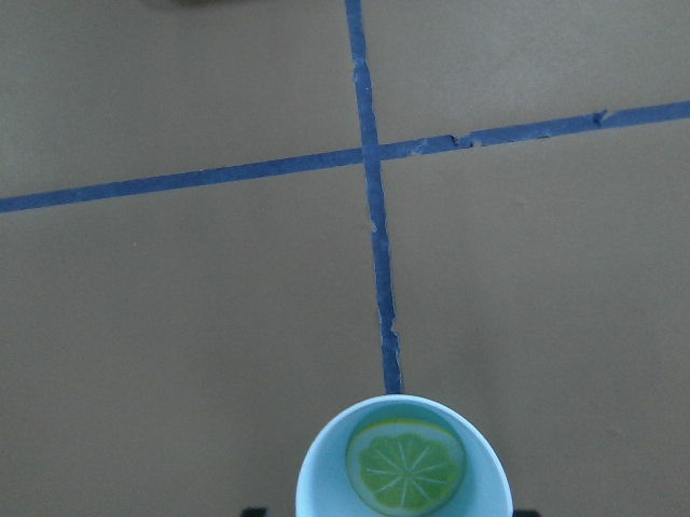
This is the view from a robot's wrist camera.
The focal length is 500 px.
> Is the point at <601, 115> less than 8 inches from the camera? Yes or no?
no
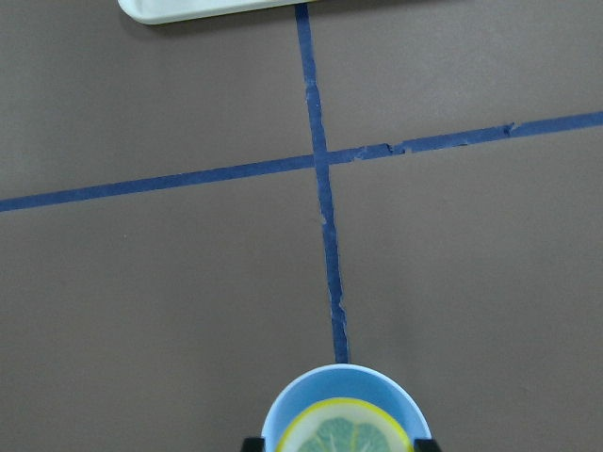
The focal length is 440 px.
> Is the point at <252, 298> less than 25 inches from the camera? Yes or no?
yes
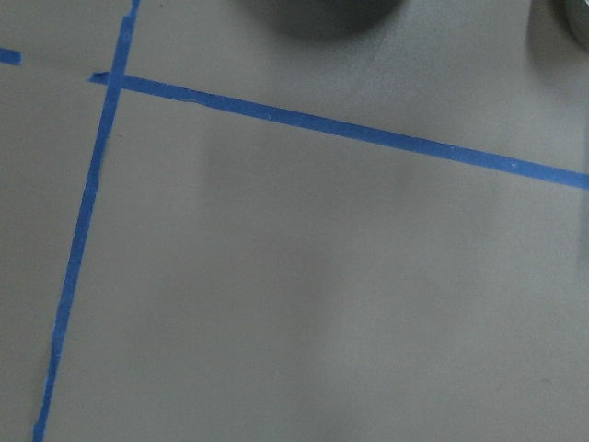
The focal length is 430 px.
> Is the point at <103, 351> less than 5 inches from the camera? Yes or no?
no
